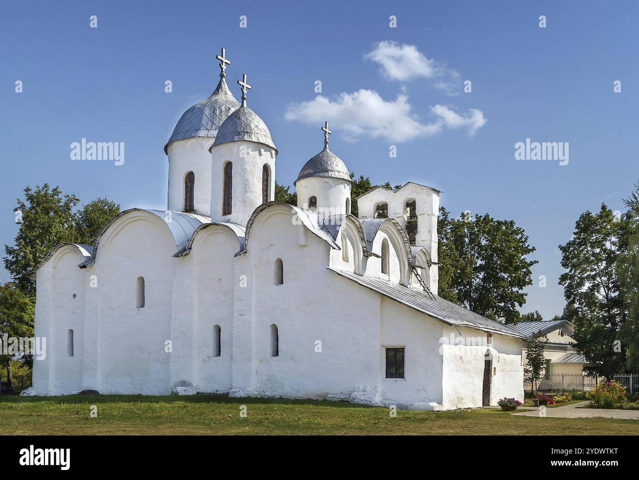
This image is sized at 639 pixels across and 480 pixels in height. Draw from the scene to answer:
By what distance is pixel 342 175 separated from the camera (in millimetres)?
27610

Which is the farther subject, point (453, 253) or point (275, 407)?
point (453, 253)

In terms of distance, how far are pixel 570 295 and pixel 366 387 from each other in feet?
54.8

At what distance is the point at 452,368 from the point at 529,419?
317 cm

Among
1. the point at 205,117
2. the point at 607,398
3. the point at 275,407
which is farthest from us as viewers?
the point at 205,117

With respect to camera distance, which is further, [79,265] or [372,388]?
[79,265]

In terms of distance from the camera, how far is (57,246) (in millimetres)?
26052

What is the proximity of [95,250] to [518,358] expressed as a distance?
1601cm

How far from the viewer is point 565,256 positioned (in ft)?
111

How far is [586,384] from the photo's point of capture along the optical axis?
120ft

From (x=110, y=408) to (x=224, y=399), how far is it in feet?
13.1

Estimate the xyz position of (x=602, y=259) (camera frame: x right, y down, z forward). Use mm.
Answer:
(12902, 908, 31686)

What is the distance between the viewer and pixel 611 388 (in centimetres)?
2243

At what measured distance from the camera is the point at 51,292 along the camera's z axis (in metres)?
26.2

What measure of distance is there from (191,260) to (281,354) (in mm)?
4553

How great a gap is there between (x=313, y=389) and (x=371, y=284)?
351 centimetres

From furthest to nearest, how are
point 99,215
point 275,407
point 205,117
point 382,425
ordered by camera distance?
point 99,215 → point 205,117 → point 275,407 → point 382,425

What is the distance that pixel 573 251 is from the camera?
33.5 metres

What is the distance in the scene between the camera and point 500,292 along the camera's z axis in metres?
38.4

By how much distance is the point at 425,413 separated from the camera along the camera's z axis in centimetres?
1746

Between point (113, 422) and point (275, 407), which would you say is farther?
point (275, 407)

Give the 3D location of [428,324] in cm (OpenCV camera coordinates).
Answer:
(298, 232, 1903)

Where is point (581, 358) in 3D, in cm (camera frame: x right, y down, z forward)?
(1574, 711, 4183)
